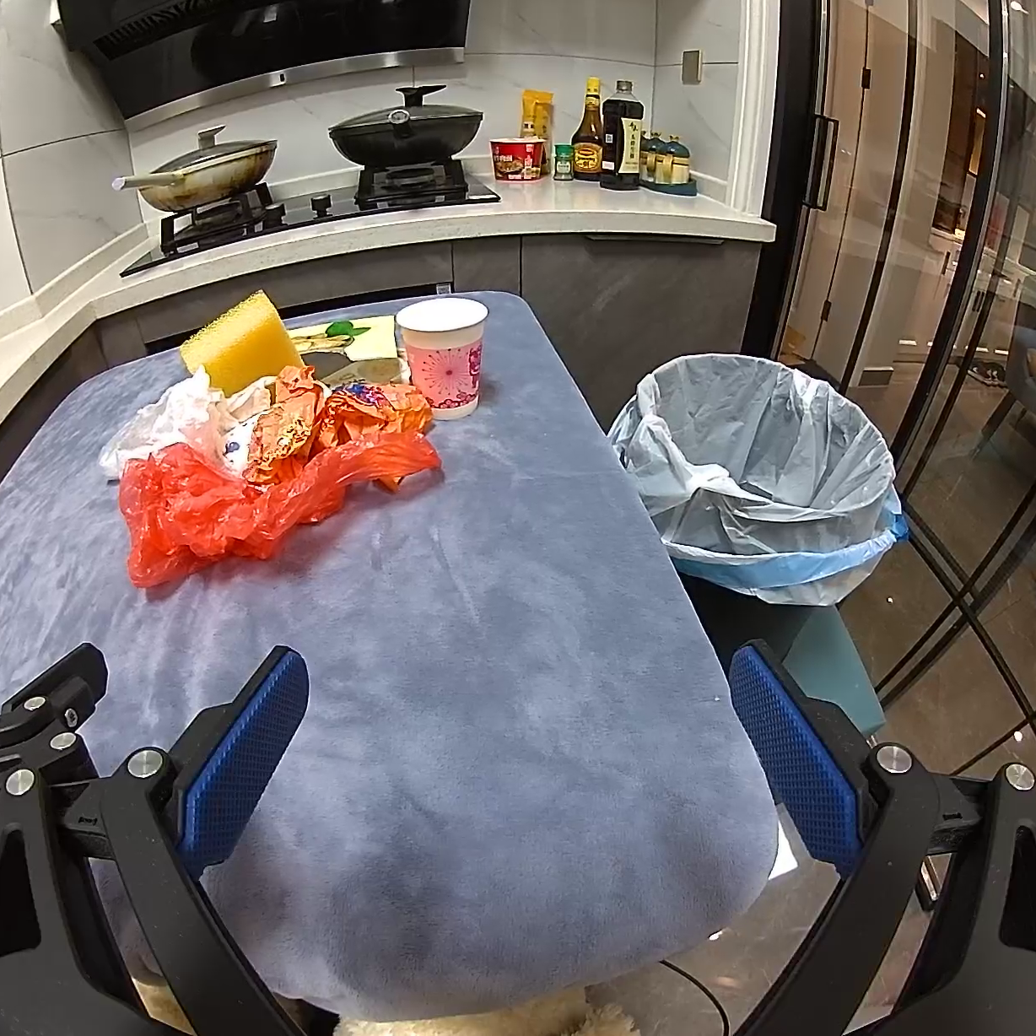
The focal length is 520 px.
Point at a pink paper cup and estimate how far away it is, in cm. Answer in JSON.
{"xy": [444, 357], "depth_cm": 37.4}
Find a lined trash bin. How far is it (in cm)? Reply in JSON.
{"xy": [761, 472], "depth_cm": 55.5}
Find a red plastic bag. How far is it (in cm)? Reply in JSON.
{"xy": [223, 503], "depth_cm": 29.0}
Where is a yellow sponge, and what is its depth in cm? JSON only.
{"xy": [239, 344], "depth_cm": 31.4}
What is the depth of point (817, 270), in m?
0.89
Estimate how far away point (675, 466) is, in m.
0.36
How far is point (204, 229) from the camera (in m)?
0.85
